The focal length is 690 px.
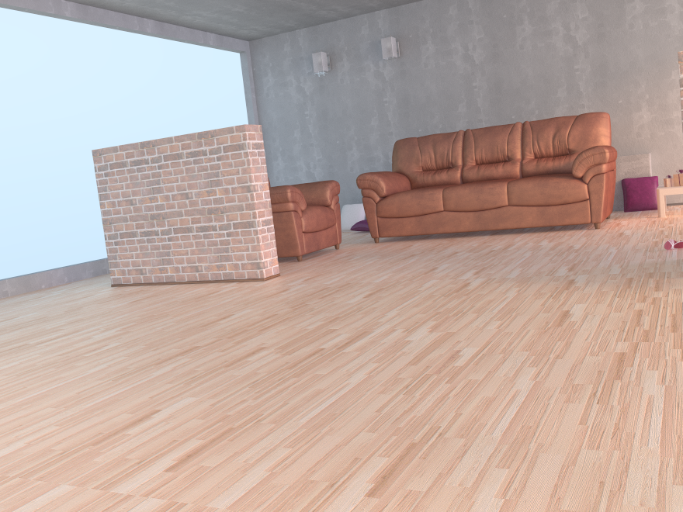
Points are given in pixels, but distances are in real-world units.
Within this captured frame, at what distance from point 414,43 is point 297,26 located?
1.46 meters

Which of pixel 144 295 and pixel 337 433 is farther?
pixel 144 295

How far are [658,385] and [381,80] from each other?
6.57 m

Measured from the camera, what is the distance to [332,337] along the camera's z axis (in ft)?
9.08

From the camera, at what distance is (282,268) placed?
5.24 m

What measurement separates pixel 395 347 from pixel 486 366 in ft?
1.41

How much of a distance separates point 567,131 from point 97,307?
4257mm

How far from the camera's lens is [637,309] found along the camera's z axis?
2.67 metres

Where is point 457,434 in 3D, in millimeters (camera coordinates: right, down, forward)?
(274, 421, 1639)

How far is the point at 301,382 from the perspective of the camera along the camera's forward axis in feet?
7.20

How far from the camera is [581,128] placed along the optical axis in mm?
6118

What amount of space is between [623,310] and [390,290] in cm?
133

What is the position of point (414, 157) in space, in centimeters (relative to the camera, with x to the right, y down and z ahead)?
(72, -98, 681)

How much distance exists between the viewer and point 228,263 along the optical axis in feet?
15.7

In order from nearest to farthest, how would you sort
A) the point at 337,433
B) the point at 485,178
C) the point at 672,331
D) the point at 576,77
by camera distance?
the point at 337,433
the point at 672,331
the point at 485,178
the point at 576,77

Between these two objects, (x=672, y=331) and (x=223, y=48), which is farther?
(x=223, y=48)

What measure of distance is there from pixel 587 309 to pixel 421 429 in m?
1.36

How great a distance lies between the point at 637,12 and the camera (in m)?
6.68

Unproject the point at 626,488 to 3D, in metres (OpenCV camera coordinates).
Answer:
(0.53, 0.43, 1.29)

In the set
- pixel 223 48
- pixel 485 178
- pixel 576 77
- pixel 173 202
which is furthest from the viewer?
pixel 223 48

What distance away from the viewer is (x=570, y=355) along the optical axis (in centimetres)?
217

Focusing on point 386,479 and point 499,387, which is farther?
point 499,387

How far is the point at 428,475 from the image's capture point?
4.70ft
